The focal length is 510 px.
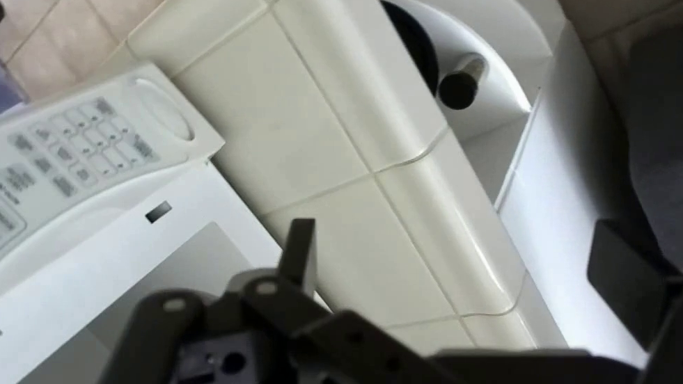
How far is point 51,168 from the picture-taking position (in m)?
0.348

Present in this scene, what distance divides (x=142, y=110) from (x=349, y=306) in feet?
0.884

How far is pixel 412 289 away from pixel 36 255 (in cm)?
29.9

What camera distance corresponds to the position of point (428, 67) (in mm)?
644

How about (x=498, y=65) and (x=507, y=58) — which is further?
(x=507, y=58)

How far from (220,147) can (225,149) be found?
0.083 ft

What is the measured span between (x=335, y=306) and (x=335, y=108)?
21.8cm

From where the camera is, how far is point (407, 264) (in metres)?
0.459

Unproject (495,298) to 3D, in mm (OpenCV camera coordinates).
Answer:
(131, 90, 432)

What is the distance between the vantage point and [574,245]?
26.46 inches

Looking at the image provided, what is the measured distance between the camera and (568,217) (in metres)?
0.686

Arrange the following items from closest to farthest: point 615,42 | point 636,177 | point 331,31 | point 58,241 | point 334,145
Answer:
point 58,241 < point 331,31 < point 334,145 < point 636,177 < point 615,42

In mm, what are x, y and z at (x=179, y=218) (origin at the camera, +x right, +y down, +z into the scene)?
(-137, 23, 437)

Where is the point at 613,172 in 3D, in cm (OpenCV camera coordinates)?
(52.2, -3.7, 96.5)

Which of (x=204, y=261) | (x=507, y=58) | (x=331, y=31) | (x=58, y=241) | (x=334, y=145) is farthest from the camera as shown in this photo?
(x=507, y=58)

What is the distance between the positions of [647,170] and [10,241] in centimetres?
68.0

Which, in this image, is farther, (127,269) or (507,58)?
(507,58)

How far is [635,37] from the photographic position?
1125 millimetres

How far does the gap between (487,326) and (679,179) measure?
1.195ft

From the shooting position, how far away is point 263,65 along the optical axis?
0.422 m

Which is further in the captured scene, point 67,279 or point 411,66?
point 411,66

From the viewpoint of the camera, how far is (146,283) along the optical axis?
562 mm

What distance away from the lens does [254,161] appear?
47.7 centimetres
